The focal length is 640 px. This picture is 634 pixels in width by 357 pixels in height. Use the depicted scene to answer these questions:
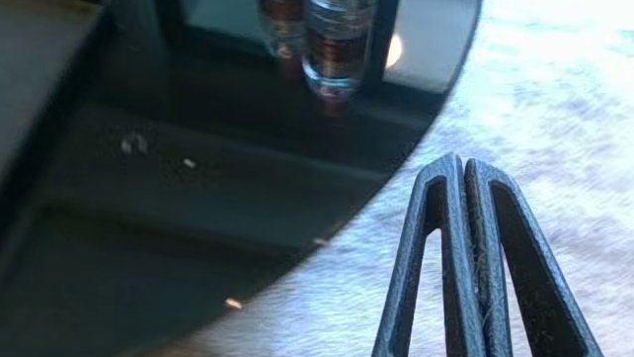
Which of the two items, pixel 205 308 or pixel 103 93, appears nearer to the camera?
pixel 205 308

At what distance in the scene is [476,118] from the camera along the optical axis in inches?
40.88

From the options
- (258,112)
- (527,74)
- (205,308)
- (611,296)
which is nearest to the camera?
(205,308)

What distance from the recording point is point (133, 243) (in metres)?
0.425

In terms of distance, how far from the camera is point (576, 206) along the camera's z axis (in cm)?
95.8

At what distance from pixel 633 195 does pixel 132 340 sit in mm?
853

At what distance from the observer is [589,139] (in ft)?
3.361

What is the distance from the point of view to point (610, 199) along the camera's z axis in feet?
3.175

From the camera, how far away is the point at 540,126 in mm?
1035

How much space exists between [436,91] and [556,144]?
58.9 centimetres

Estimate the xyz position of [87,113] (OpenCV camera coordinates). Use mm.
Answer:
(-159, -46, 478)

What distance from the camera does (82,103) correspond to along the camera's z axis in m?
0.484

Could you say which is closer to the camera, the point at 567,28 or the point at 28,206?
the point at 28,206

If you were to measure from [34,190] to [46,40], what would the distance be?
0.410 feet

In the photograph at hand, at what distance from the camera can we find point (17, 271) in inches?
16.33

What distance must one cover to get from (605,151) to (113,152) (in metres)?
0.832

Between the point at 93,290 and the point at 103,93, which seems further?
the point at 103,93

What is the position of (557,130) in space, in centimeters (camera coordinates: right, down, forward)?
(40.6, -8.3, 103.2)

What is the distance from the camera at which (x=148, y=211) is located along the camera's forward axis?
438mm

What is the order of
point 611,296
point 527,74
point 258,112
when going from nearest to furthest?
point 258,112 < point 611,296 < point 527,74

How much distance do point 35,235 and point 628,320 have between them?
783 millimetres

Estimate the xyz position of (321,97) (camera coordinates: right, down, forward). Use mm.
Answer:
(5, -62, 496)

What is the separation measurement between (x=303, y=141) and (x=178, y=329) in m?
0.158
